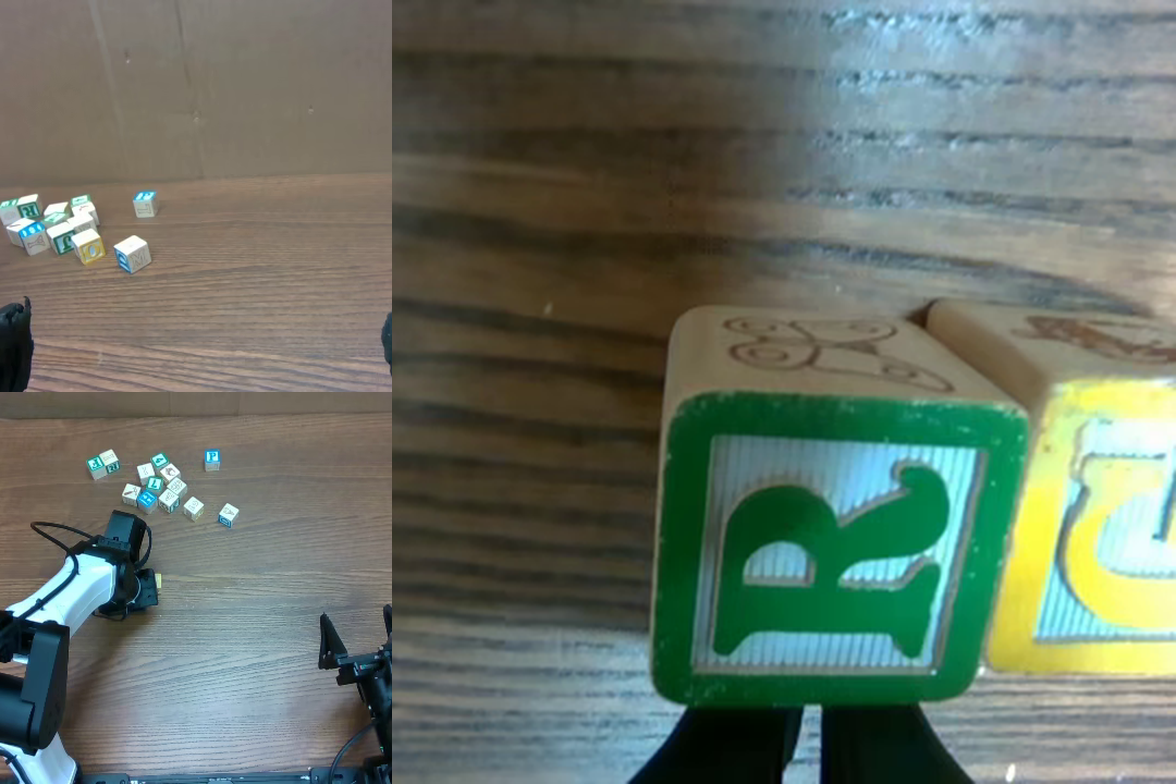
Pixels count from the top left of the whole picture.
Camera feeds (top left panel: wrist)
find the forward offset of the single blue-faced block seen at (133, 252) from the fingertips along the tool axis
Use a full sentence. Along the gripper's pointing direction, the single blue-faced block seen at (133, 252) lies ahead of the fingertips by 27.5 cm.
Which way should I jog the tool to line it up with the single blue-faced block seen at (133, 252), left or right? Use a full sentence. In the photo, the single blue-faced block seen at (133, 252) is found to the left of the gripper.
